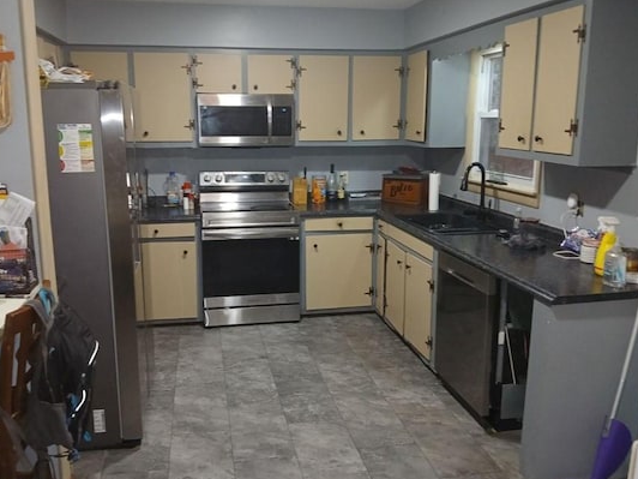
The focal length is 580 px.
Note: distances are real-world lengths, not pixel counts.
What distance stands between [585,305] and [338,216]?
2.33m

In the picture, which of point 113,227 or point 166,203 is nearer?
point 113,227

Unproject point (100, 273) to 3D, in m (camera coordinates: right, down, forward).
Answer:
(-1.00, 0.15, 2.63)

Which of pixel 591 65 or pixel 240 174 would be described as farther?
pixel 240 174

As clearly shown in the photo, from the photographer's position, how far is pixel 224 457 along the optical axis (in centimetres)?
278

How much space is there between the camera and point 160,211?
4505 millimetres

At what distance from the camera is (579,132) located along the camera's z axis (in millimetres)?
2778

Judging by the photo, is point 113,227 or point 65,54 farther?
point 65,54

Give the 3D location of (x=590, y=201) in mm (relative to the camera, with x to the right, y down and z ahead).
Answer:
(1440, -204, 3152)

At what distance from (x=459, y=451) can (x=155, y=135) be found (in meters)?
3.16

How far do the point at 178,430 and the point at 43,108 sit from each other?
1708mm

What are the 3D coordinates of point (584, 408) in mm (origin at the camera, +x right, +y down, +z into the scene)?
(1152, 734, 2580)

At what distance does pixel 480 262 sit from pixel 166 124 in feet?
8.98

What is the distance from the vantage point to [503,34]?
136 inches

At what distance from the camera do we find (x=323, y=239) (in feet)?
14.9

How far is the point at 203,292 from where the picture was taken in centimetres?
445

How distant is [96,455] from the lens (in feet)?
9.15

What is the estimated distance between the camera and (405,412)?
324 centimetres

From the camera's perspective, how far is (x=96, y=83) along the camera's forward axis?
2.54 metres

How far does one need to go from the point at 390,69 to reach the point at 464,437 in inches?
120

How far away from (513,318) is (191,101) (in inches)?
115
